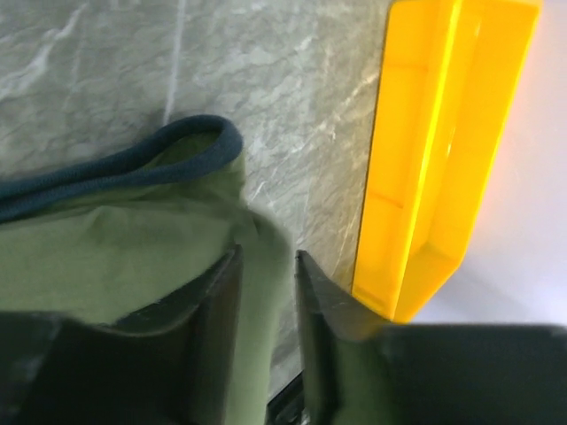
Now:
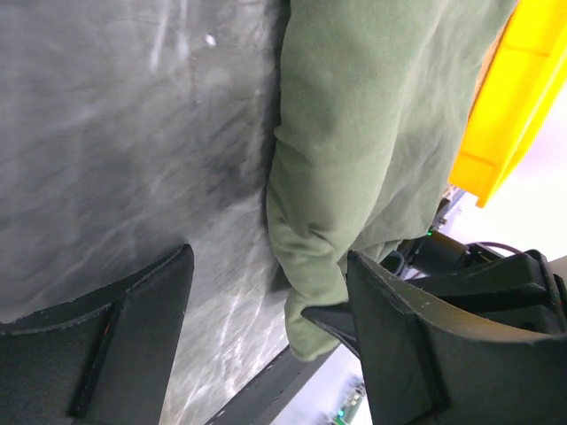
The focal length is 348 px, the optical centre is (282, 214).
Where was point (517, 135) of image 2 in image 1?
[396, 280]
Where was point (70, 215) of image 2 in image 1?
out of view
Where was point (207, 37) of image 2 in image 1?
out of view
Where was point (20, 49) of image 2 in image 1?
out of view
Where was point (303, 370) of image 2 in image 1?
out of view
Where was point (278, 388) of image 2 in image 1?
out of view
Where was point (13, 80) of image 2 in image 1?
out of view
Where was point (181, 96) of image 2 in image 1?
out of view
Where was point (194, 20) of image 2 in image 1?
out of view
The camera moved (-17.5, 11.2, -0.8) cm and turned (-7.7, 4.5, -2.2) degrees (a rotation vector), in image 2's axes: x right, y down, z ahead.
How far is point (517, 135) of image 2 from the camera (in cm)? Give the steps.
In image 1: (396, 280)
Lens distortion: small
Corrected for the turn = (396, 280) rotated by (7.7, -4.5, 2.2) degrees = (363, 235)
Disparity in x = 363 − 517 = -154 px
Pixels from centre = 363 − 282 = 81 px
Depth = (focal length × move right − pixels from centre × move ahead) / disparity = (348 × (-17.5) − 81 × (-0.8)) / (-154) = (-6090 − (-64.8)) / (-154) = -6025.2 / (-154) = 39.1 cm
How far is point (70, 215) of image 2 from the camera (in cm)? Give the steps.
In image 1: out of view, so can't triangulate
Depth by eye ≈ 10.5 cm
